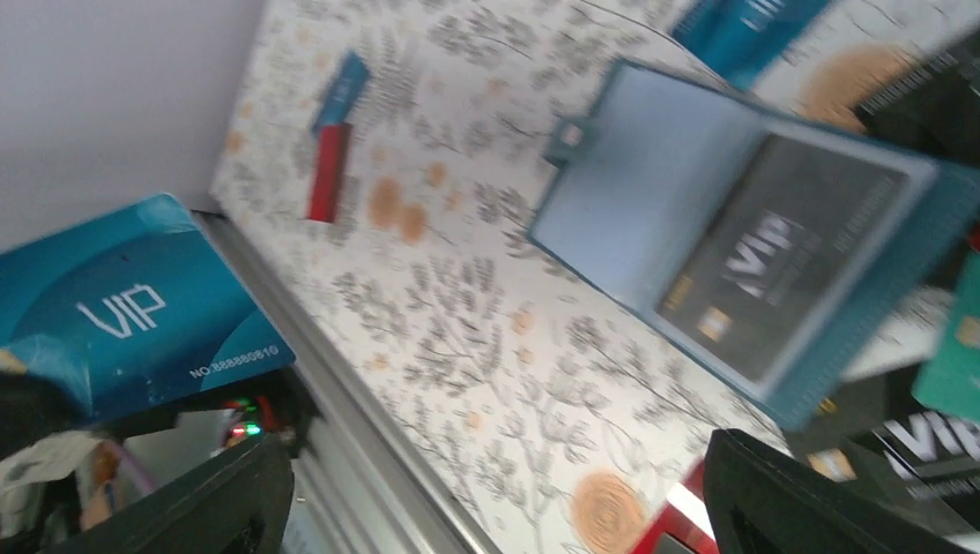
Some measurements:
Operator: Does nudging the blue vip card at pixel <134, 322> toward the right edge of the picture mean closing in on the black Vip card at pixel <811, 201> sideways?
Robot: yes
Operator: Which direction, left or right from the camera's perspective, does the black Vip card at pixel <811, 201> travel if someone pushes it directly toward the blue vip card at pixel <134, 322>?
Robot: left
